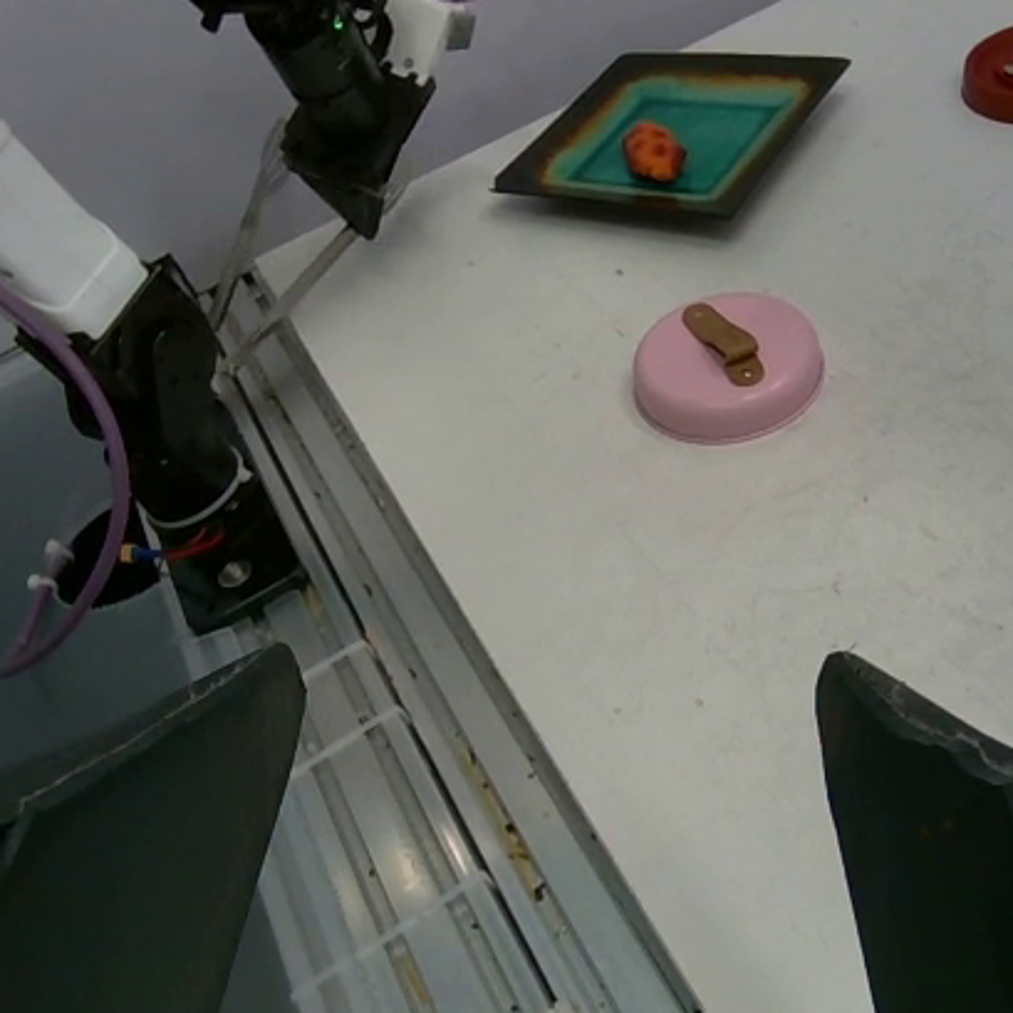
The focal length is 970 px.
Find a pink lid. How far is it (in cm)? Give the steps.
Location: (687, 395)
Edges: (635, 367), (821, 367)
Span in the image = 821 - 635 = 186 px
Real span: about 10.4 cm
Distance from the camera = focal length * real span / span in the image = 970 * 10.4 / 186 = 54.2 cm
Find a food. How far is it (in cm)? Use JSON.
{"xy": [655, 154], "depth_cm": 69.9}
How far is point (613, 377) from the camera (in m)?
0.594
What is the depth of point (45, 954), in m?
0.082
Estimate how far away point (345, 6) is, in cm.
56.3
